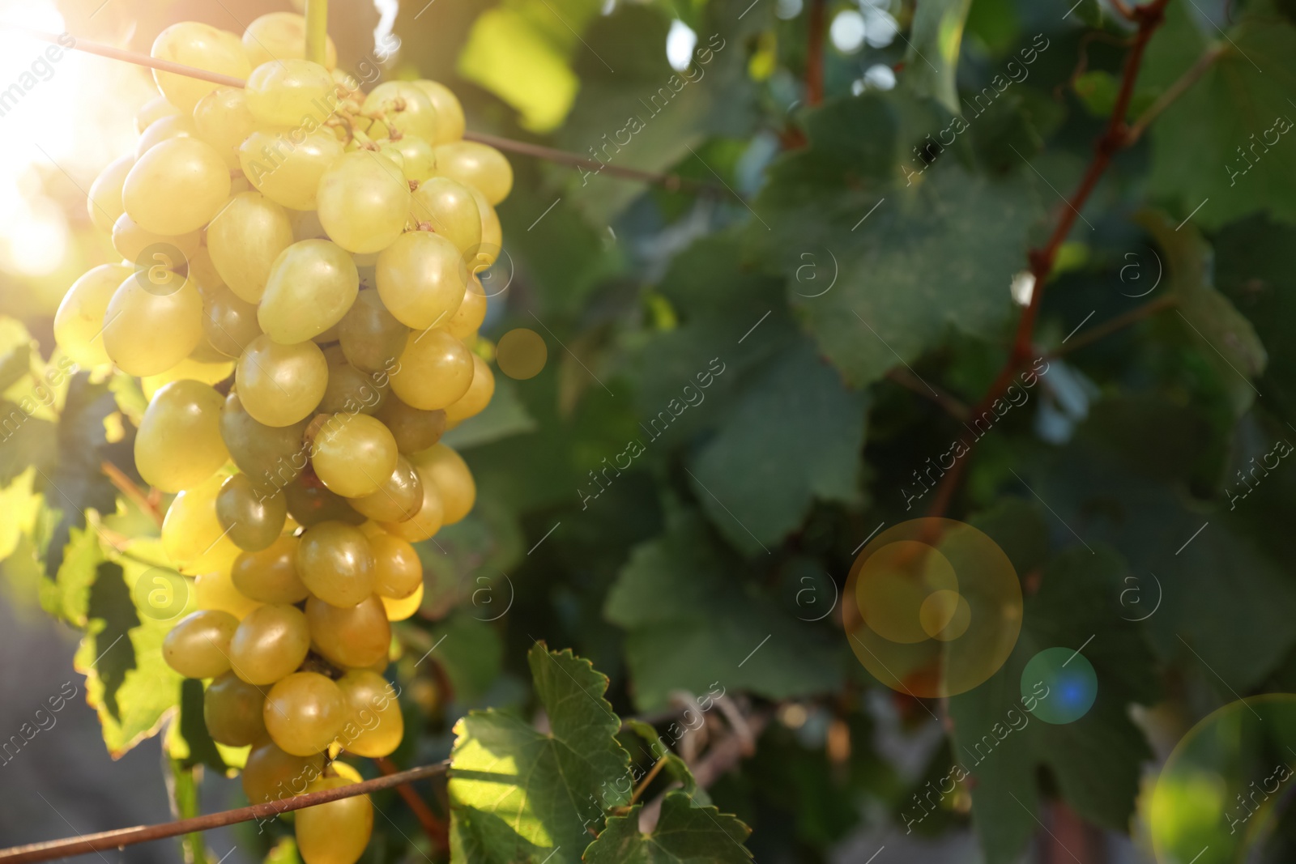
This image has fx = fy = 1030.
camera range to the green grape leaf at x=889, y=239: 32.6 cm.
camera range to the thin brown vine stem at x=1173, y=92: 32.8 cm.
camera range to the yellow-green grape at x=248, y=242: 20.4 cm.
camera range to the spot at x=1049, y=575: 33.6 cm.
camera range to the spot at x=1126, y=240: 45.1 cm.
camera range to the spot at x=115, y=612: 25.6 cm.
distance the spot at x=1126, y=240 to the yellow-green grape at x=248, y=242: 38.2 cm.
